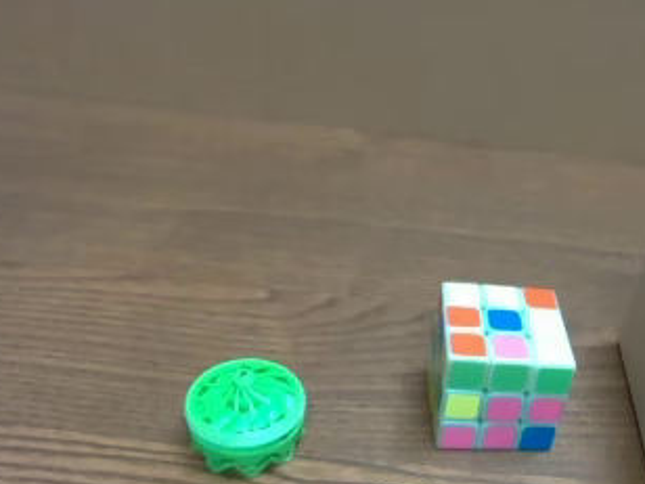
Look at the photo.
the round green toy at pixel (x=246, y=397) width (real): 4.9 cm
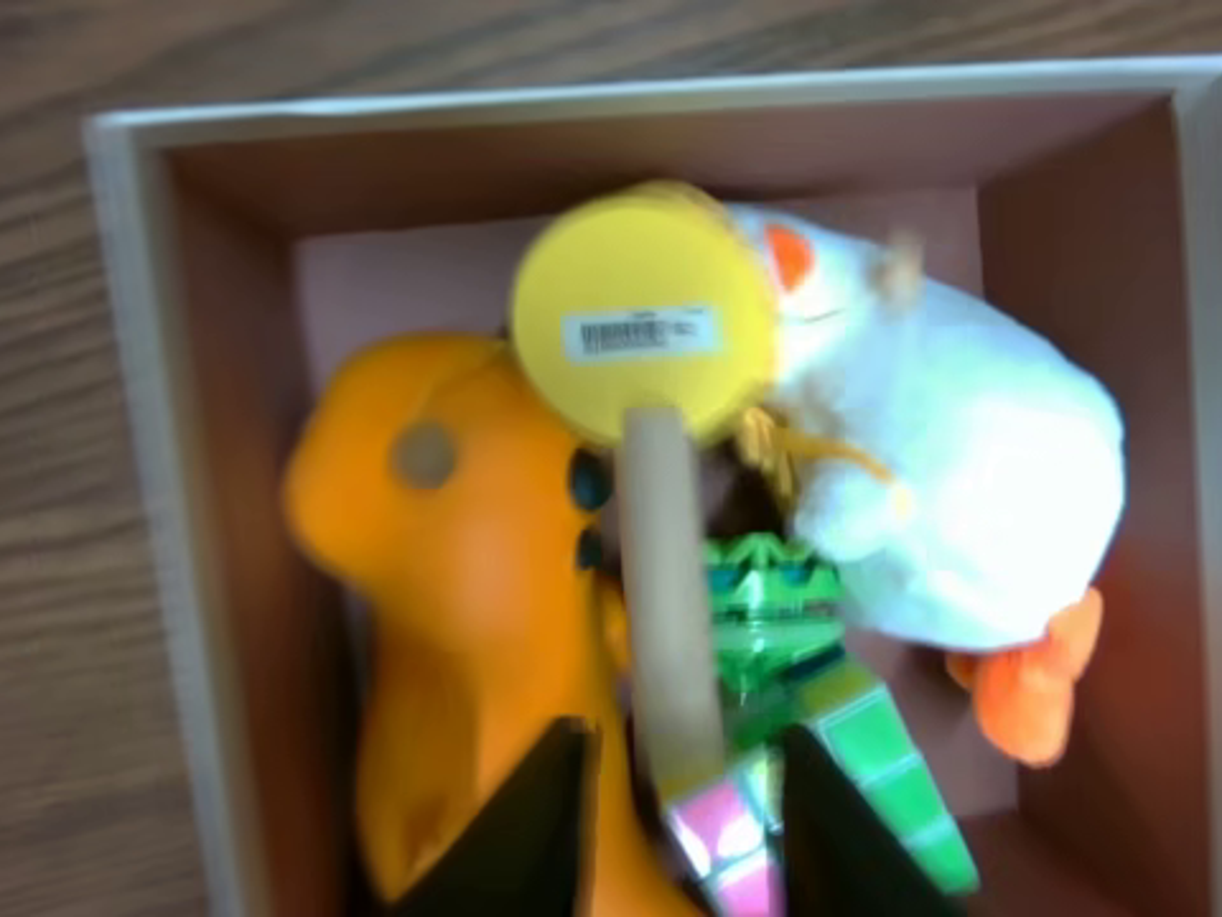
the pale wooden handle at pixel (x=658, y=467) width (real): 1.6 cm
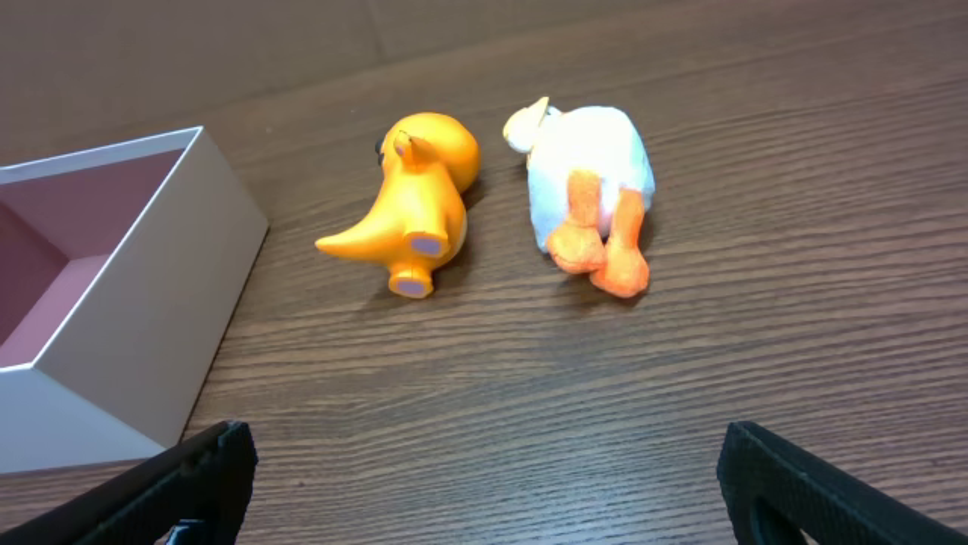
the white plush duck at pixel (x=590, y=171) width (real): 7.2 cm
